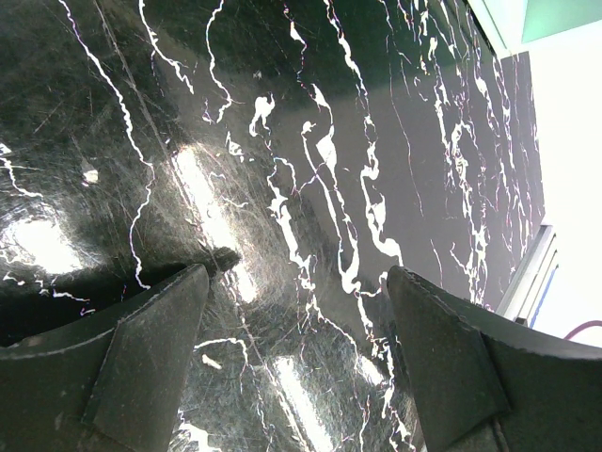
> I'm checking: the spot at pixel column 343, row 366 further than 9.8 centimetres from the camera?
yes
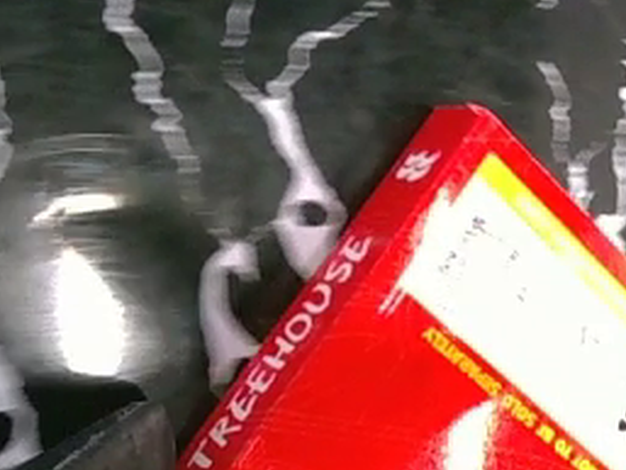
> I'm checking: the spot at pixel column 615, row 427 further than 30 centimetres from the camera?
no
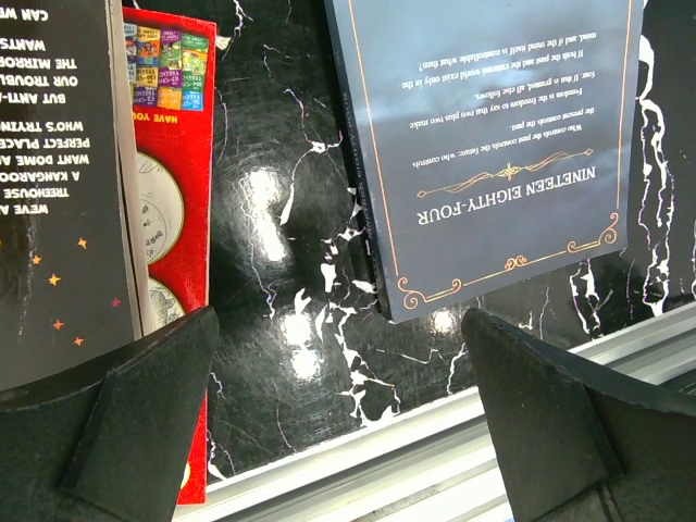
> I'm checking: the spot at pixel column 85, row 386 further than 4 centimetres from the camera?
yes
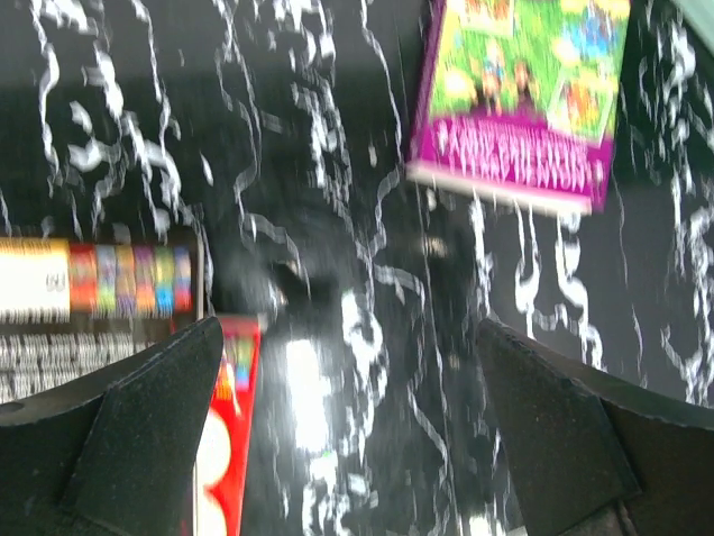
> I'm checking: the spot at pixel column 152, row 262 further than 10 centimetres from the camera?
yes
